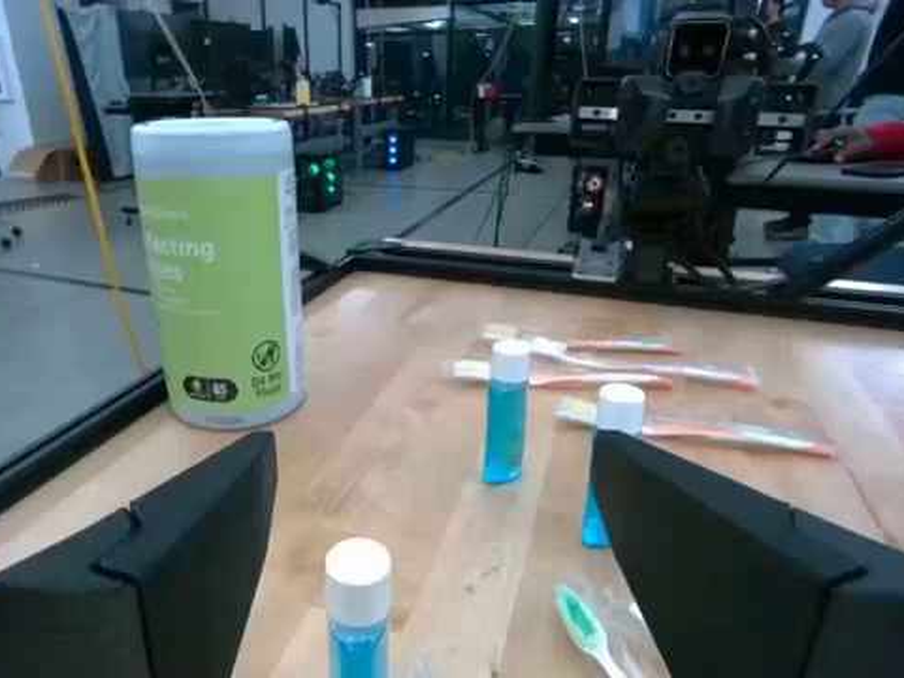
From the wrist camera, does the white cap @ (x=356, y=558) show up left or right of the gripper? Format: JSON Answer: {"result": "left"}
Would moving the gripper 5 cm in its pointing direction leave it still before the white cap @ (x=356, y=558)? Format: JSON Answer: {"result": true}
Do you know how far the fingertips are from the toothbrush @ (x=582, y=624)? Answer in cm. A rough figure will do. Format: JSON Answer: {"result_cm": 22}
